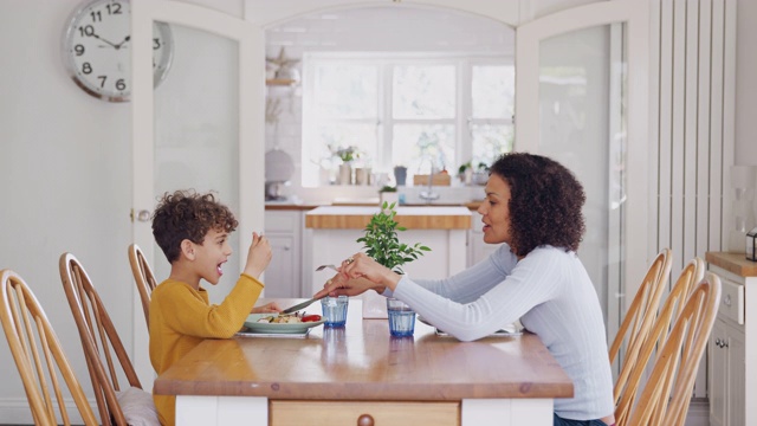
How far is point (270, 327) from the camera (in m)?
2.457
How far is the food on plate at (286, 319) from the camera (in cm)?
256.1
